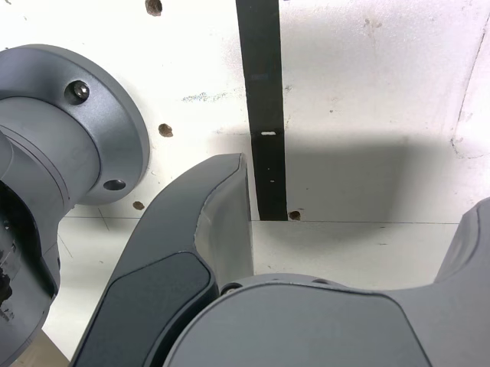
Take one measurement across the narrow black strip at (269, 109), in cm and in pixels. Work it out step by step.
Physical size ≈ 2.0 cm
Edge pixels: (247, 111), (282, 108)
Size in pixels = √((282 − 247)² + (111 − 108)²) = 35 px
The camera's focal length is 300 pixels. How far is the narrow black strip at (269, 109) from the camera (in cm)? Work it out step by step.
Depth = focal length × physical size ÷ size in pixels = 300 × 2.0 ÷ 35 = 17.1 cm
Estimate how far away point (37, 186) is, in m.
0.131
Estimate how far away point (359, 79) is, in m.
0.152
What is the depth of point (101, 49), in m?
0.160
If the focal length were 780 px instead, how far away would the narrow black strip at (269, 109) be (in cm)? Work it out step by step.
Depth = focal length × physical size ÷ size in pixels = 780 × 2.0 ÷ 35 = 44.6 cm
